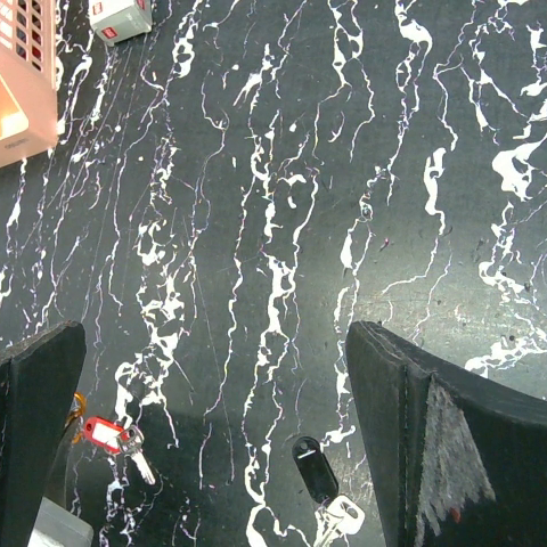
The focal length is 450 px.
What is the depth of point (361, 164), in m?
0.36
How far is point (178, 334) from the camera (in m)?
0.40
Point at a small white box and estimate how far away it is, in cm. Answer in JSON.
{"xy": [115, 19], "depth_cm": 45.1}
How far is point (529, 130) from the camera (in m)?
0.32
